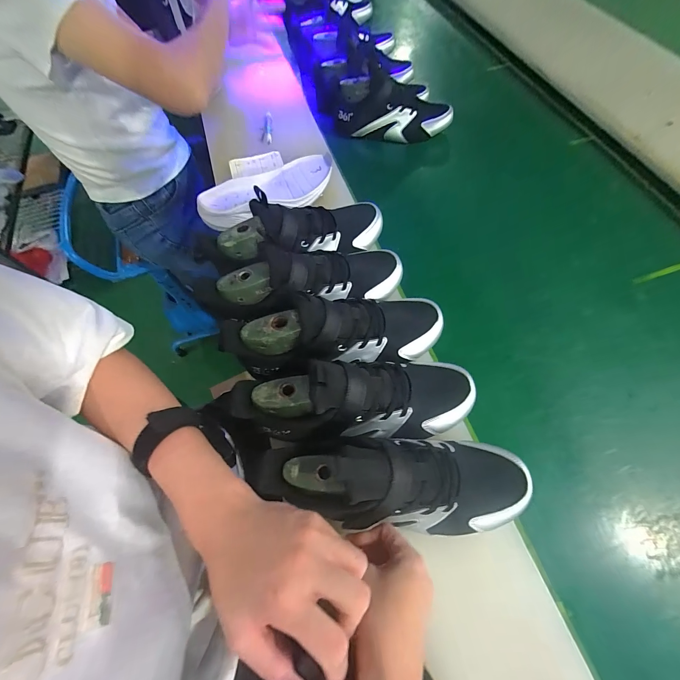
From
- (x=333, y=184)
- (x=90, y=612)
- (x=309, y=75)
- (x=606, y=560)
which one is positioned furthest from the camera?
(x=309, y=75)

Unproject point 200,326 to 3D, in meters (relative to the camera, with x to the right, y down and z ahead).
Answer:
(-0.527, -0.050, 1.161)

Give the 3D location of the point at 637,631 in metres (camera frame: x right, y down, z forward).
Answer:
(0.316, 0.309, 0.327)

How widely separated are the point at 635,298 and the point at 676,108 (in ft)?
1.322

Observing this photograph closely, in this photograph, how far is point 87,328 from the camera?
27.5 centimetres

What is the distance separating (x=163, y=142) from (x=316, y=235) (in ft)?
1.745

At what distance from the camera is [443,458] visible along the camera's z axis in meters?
0.304

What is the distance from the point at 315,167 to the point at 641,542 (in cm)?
69.7

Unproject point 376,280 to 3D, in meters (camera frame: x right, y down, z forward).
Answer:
(0.050, -0.083, 0.429)

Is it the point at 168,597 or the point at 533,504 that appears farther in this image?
the point at 533,504

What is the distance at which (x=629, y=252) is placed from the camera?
51.4 cm

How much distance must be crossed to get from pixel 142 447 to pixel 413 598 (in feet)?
0.827

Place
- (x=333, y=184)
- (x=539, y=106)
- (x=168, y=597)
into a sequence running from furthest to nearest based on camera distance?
(x=539, y=106), (x=333, y=184), (x=168, y=597)

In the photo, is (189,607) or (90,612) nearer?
(90,612)

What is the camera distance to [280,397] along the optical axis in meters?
0.307

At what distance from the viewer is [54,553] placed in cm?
19.3

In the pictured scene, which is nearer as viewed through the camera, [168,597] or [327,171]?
[168,597]

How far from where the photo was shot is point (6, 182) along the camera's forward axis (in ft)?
4.079

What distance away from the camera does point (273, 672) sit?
0.201 meters

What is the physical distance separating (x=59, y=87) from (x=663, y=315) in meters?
1.035

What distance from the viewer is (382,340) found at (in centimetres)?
37.8

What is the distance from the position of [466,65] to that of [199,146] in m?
0.857

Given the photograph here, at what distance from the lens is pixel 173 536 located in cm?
29.5
